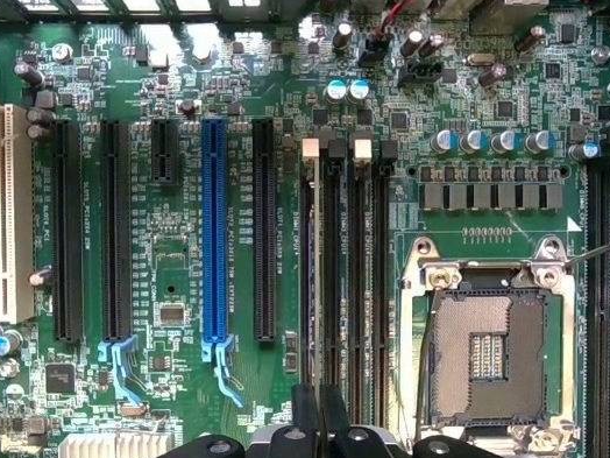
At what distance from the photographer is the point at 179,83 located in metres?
0.190

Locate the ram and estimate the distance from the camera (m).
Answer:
(312, 269), 0.194 m

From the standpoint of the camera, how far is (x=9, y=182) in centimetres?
17.1

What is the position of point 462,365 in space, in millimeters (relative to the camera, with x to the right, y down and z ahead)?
(67, 58, 199)

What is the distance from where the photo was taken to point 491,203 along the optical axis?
197 millimetres

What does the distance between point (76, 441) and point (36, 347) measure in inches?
1.66

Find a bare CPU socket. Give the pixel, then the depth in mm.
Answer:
[486, 351], 200 mm

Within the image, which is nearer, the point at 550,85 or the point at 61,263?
the point at 61,263

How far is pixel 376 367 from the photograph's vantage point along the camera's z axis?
0.645ft

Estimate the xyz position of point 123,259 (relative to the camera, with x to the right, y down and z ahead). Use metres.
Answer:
(-0.075, 0.013, 0.187)

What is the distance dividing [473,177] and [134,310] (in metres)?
0.155

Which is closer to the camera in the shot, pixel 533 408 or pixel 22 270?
pixel 22 270

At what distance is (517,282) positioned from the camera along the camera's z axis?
201mm

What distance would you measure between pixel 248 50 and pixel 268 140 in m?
0.040

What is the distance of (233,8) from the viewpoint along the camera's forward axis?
18.0cm

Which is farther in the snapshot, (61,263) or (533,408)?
(533,408)

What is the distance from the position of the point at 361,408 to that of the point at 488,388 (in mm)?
56

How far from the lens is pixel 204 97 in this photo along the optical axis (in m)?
0.191

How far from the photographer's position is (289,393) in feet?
0.642
